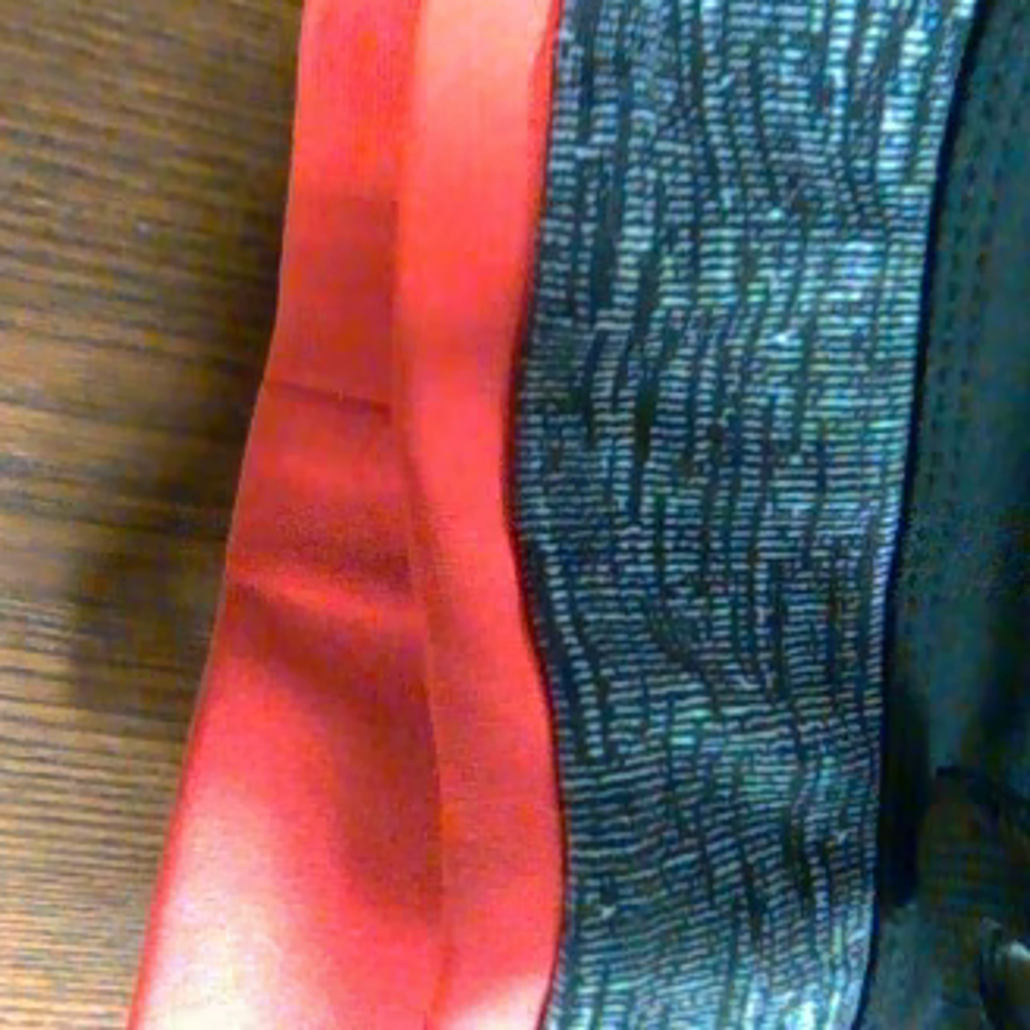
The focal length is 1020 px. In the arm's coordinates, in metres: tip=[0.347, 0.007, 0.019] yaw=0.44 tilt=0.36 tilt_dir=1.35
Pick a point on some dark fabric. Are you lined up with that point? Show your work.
Dark fabric: at (764, 20)
Spot straight below the gripper: (398, 772)
Offset right in the image ≈ 0.040 m
Offset up in the image ≈ 0.078 m
Image right, in the arm's axes = (cos(yaw), sin(yaw)) = (cos(0.44), sin(0.44)) = (0.905, 0.426)
Image up, in the arm's axes = (-sin(yaw), cos(yaw)) = (-0.426, 0.905)
Move = offset right × image right + offset up × image up = 0.040 × (0.905, 0.426) + 0.078 × (-0.426, 0.905) = (0.003, 0.088) m
New position = tip + move = (0.347, 0.007) + (0.003, 0.088) = (0.350, 0.095) m
Length of the move = √(0.003² + 0.088²) = 0.088 m
Lined up (within 0.02 m)? 0.088 ≥ 0.02, so no
